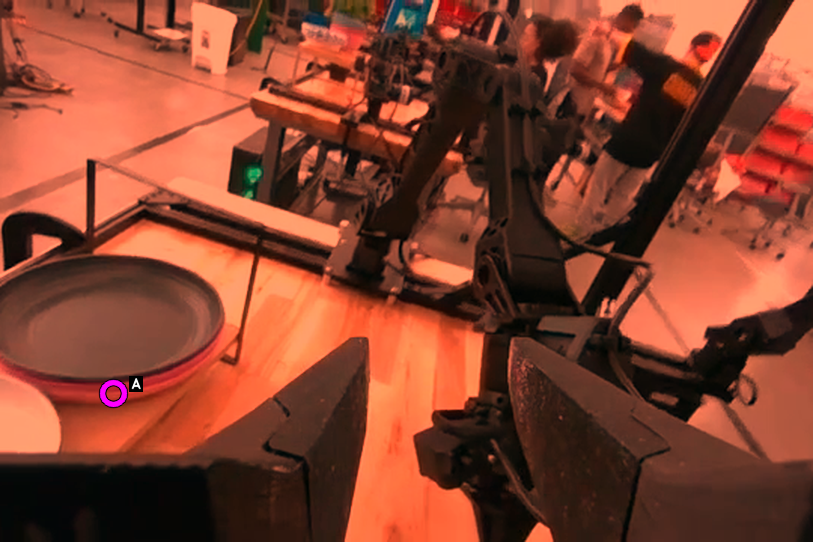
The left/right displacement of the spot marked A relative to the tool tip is 246mm to the left.
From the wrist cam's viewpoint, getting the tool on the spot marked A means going down.
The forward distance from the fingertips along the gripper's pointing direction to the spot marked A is 240mm.
